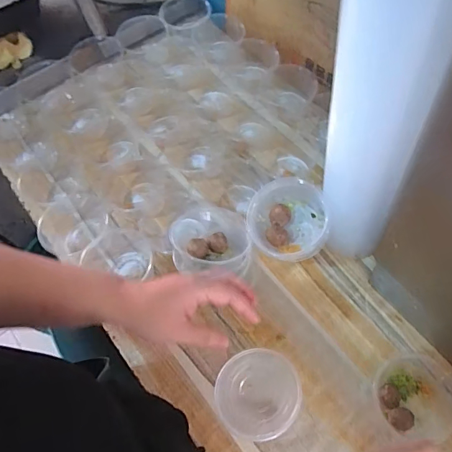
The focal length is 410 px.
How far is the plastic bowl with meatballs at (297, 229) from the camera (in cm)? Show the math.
Opposite edges: (287, 177), (287, 261)
Actual size ~ 12.1 cm
Size in the image = 261 - 177 = 84 px
Distance = focal length * actual size / size in the image = 410 * 12.1 / 84 = 59.1 cm
